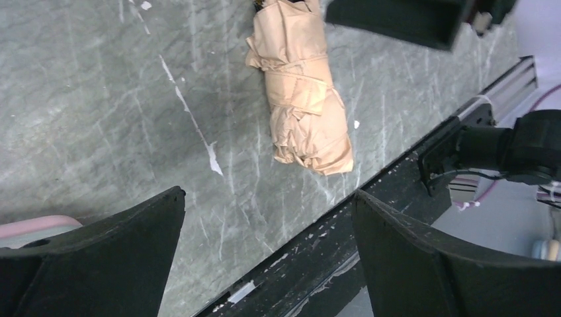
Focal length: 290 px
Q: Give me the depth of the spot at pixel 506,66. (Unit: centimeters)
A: 51.2
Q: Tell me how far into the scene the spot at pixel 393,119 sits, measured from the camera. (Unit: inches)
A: 14.8
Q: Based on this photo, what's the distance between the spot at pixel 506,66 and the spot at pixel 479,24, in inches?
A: 18.5
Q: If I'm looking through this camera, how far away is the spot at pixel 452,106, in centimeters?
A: 43.9
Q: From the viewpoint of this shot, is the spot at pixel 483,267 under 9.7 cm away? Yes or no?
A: Yes.
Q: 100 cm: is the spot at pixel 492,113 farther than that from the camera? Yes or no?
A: No.
